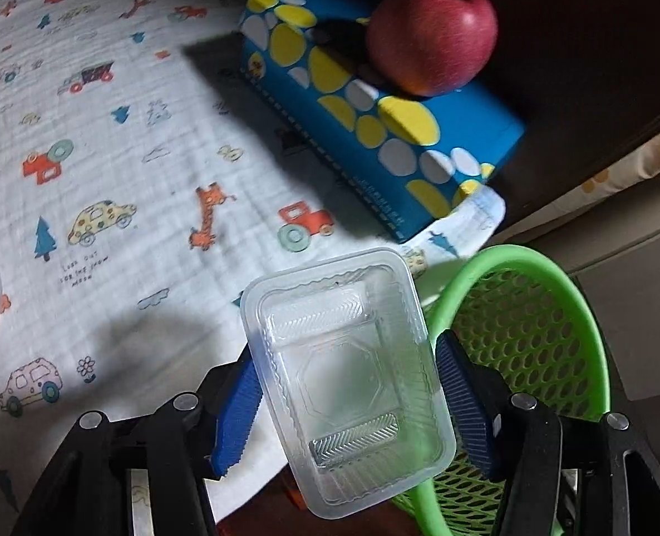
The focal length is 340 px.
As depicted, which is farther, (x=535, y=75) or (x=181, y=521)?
(x=535, y=75)

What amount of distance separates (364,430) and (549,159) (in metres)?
0.297

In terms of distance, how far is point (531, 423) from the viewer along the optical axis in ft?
0.203

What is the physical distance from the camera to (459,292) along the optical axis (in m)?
0.199

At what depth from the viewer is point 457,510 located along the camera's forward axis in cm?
26.8

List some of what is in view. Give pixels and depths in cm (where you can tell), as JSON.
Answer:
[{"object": "blue tissue box", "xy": [380, 133], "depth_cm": 20.1}, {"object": "patterned cloth", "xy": [91, 139], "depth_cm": 19.8}, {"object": "red apple", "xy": [431, 33], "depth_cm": 15.4}, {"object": "clear plastic tray", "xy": [347, 389]}, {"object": "green mesh basket", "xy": [570, 317]}]

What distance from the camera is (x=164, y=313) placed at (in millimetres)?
185

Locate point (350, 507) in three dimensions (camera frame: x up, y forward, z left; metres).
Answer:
(-0.081, 0.095, -0.006)

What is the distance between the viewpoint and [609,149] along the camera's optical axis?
0.218 m

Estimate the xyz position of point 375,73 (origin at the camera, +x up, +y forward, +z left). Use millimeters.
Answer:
(130, 201, -29)

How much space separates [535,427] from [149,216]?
8.93 inches

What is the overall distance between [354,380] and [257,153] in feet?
0.623

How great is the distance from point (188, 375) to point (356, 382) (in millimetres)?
106

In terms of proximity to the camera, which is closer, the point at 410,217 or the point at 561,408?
the point at 410,217

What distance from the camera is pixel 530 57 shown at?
0.226 metres

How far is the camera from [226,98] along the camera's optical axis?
25.5 centimetres

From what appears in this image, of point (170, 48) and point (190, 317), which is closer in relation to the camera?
point (190, 317)

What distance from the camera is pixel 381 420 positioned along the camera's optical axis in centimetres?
12.5
